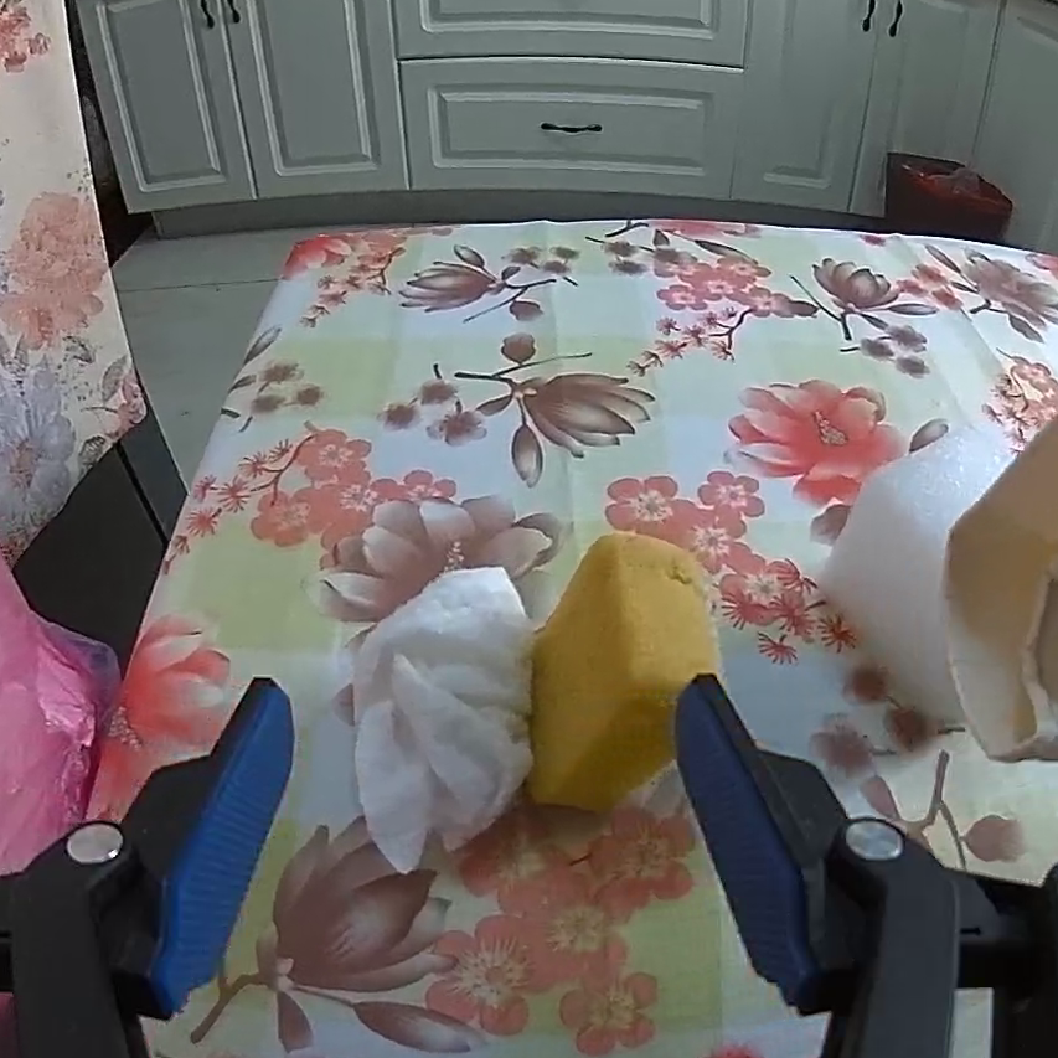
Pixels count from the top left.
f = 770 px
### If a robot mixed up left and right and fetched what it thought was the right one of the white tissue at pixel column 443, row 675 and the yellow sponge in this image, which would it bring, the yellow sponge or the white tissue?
the white tissue

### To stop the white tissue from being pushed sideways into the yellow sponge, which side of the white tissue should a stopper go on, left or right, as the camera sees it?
right

